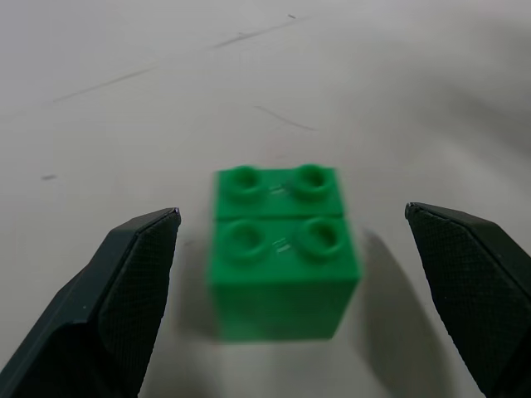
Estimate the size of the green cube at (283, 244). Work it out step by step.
Actual size ≈ 4.8 cm
Edges: (281, 170), (286, 339)
Apparent size = sqrt((286 - 281)^2 + (339 - 170)^2) = 169 px
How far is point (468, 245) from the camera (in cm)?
7.1
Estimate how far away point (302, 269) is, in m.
0.07
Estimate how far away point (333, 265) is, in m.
0.07
